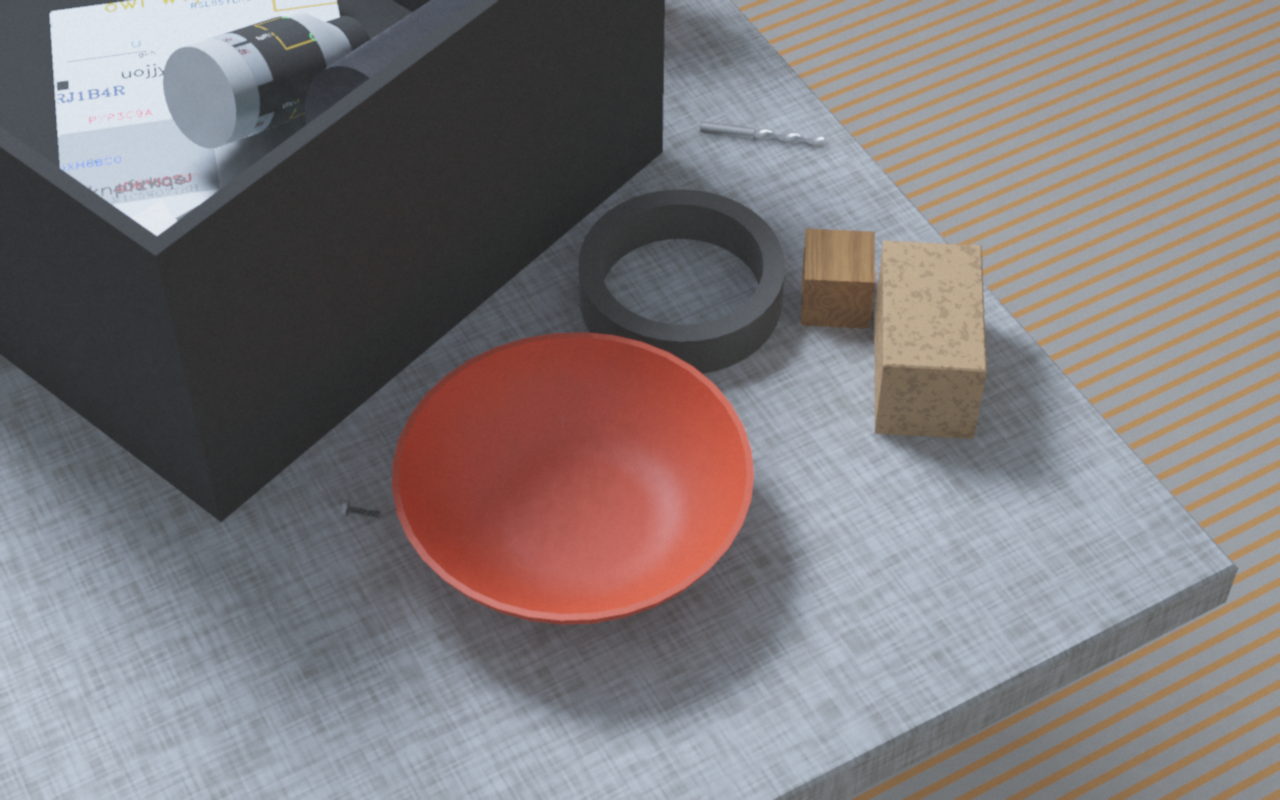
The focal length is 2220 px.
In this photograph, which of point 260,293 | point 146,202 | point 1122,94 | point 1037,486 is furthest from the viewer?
point 1122,94

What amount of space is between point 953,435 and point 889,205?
14.7 cm

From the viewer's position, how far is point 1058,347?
1.862 m

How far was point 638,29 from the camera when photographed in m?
1.028

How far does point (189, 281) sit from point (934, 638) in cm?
33.8

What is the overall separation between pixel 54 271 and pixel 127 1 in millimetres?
276

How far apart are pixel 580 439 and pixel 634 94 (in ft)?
0.586

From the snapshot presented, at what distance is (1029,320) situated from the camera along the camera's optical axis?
1.881 meters

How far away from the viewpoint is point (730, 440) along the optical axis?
3.131 feet

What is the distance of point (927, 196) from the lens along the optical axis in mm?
1974

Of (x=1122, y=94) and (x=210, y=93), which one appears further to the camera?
(x=1122, y=94)

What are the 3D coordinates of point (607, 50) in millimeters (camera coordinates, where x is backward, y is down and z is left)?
(-1016, -160, 15)

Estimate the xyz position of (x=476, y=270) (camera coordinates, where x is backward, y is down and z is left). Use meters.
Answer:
(-1.025, -0.060, 0.076)

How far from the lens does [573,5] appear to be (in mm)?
973

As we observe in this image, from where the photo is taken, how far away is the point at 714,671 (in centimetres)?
91.7

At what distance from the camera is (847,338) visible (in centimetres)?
103.2

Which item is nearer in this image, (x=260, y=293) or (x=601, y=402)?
(x=260, y=293)
